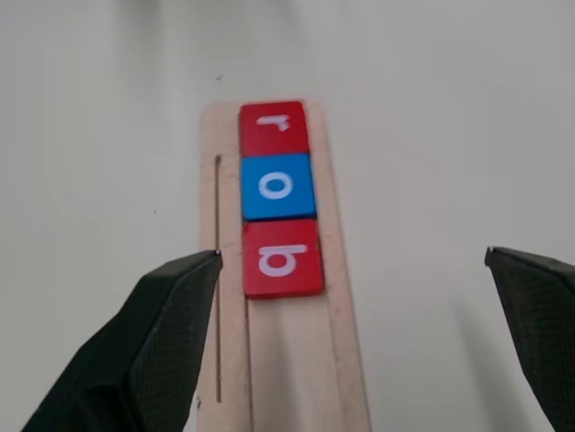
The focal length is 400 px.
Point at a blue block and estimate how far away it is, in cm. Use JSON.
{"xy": [276, 187], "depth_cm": 17.1}
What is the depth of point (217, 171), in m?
0.184
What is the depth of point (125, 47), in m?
0.221
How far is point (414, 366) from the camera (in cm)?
15.3
